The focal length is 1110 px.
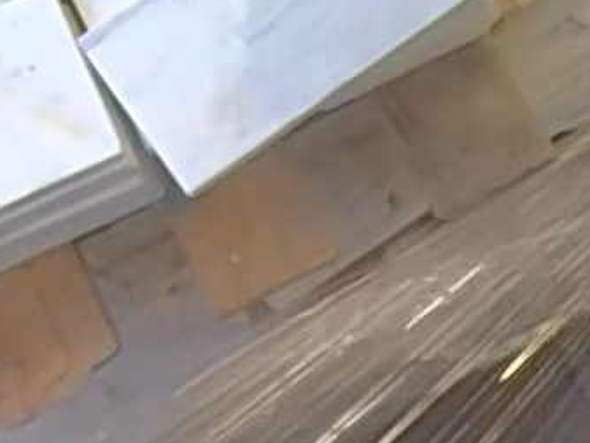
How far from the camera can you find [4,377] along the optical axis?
472mm

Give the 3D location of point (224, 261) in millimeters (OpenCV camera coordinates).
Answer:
(-30, 17, 479)

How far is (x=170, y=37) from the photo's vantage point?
418 millimetres

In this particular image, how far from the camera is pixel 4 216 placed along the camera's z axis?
1.338 feet

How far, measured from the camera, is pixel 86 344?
1.565ft

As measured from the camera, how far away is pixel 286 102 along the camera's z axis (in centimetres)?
41.3

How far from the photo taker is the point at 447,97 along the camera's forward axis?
0.49m

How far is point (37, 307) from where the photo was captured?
1.568ft

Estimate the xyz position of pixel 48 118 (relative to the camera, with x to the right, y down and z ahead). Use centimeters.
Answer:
(-9.2, -3.9, 40.8)

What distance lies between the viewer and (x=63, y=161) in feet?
1.32

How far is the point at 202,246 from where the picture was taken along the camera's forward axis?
486 millimetres
